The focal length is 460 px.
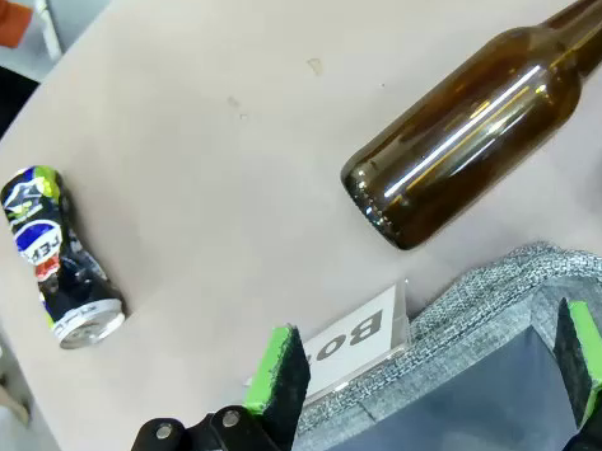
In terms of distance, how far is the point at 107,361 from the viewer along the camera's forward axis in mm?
311

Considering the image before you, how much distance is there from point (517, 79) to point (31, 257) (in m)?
0.317

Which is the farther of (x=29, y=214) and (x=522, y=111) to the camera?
(x=29, y=214)

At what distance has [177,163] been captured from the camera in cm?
29.3

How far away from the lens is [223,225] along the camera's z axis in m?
0.278

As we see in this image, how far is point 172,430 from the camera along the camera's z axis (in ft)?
0.311

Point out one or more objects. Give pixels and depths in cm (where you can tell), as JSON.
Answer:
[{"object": "dark can", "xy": [57, 261], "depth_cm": 28.8}, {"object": "brown bottle", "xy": [497, 112], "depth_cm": 17.5}, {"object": "tag", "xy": [351, 338]}]

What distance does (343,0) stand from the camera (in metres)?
0.258

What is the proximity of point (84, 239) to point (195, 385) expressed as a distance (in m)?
0.137

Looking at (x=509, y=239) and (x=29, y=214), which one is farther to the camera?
(x=29, y=214)

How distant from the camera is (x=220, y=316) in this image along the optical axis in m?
0.277

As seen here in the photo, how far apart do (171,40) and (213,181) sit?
0.370 ft

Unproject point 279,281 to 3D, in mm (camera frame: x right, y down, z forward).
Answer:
(-13, 32, 264)

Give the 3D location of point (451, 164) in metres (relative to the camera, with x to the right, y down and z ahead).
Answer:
(0.062, -0.025, 0.182)

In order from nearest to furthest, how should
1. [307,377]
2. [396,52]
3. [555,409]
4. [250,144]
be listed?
1. [307,377]
2. [555,409]
3. [396,52]
4. [250,144]

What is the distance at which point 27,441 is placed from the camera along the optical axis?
138.5cm

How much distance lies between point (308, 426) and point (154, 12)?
0.303 metres

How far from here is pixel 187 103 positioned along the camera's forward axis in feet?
0.962
